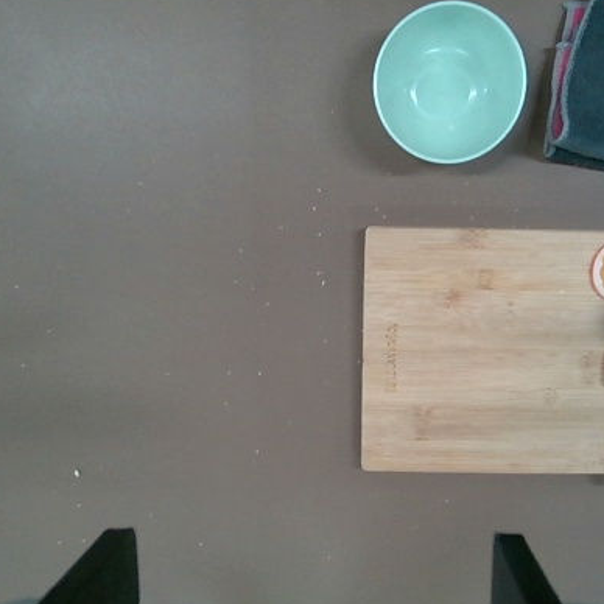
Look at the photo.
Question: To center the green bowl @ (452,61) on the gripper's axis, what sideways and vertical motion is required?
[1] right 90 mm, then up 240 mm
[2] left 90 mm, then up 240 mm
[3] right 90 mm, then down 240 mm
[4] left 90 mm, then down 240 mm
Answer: [1]

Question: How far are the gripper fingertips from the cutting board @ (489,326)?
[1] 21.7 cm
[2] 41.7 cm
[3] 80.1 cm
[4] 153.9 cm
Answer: [2]

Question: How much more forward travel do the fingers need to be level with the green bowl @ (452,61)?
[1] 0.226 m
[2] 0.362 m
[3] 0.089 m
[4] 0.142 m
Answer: [2]

